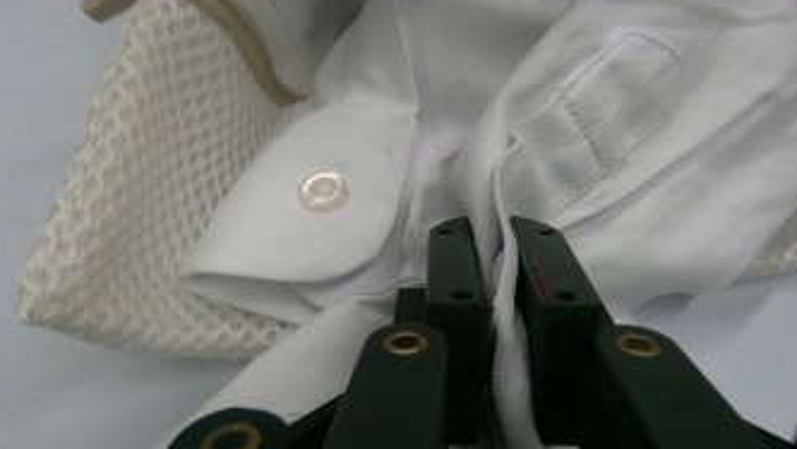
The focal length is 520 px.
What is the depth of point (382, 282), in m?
0.10
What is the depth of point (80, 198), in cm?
8.0
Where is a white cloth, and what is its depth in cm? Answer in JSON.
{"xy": [632, 126], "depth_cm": 10.4}
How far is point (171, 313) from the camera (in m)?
0.09
